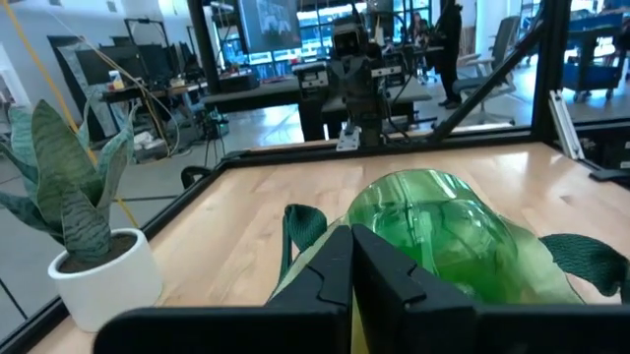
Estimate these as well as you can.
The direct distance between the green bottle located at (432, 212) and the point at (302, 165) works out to 0.607 m.
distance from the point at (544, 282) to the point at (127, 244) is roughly 0.398 m
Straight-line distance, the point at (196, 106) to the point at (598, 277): 5.476 m.
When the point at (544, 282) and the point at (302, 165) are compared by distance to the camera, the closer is the point at (544, 282).
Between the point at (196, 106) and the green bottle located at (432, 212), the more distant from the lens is the point at (196, 106).
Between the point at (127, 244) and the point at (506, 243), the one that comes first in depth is the point at (506, 243).
